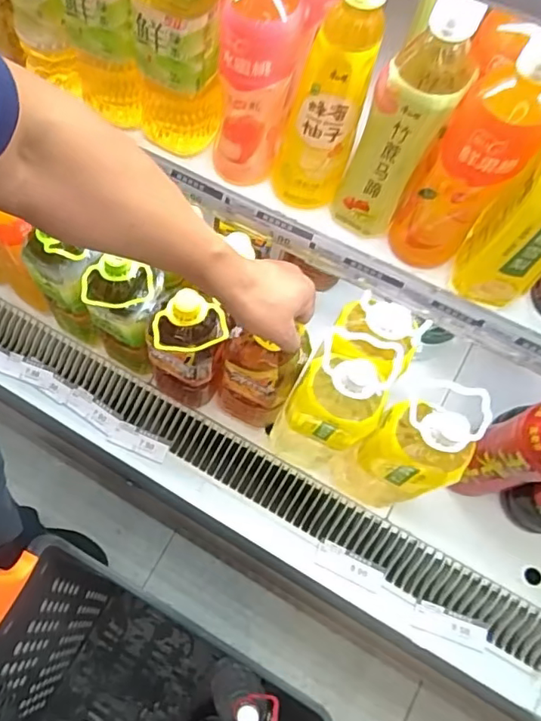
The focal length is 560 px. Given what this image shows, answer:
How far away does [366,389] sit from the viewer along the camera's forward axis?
0.652m

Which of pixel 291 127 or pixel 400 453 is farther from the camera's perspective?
pixel 400 453

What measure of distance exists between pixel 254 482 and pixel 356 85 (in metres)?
0.617

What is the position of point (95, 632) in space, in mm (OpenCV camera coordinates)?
(-394, 606, 1159)

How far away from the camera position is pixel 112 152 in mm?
380

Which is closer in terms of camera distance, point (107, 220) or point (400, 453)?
point (107, 220)

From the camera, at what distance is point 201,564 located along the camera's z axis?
1340mm

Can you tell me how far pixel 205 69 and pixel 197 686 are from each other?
1171 millimetres

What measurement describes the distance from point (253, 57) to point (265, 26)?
0.024 metres

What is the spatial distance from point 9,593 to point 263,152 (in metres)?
0.574

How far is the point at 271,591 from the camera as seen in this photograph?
133.4 cm

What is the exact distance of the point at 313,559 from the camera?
2.951 feet

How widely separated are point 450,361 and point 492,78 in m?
0.616

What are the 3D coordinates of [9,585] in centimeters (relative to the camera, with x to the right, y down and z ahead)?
(-31.4, 27.1, 60.7)

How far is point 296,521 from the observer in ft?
2.992

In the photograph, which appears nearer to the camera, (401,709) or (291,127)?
(291,127)

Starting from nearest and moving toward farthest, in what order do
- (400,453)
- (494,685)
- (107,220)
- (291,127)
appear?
(107,220), (291,127), (400,453), (494,685)

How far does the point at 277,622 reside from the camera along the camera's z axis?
1.329 m

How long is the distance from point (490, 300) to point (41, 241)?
0.517 m

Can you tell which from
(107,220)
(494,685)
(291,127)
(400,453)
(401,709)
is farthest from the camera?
(401,709)

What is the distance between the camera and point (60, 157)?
0.361m

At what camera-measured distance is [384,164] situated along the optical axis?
518 millimetres

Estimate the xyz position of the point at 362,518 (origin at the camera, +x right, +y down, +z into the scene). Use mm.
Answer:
(130, 252, 917)
